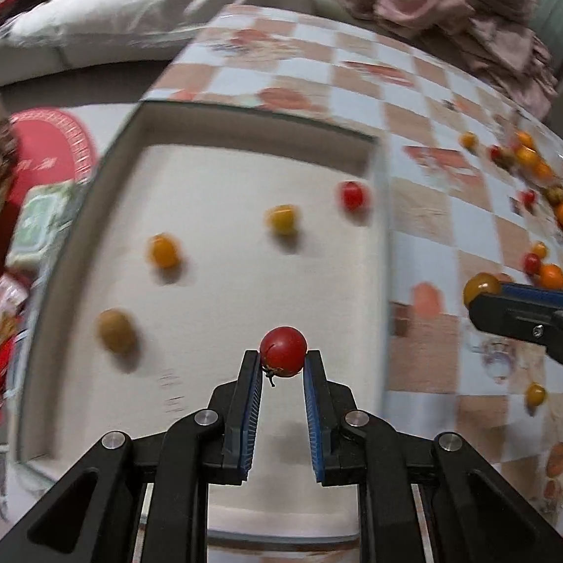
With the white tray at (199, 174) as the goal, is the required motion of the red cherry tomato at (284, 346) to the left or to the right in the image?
left
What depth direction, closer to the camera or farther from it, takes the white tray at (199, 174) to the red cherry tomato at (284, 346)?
closer
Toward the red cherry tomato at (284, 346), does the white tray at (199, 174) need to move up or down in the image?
down
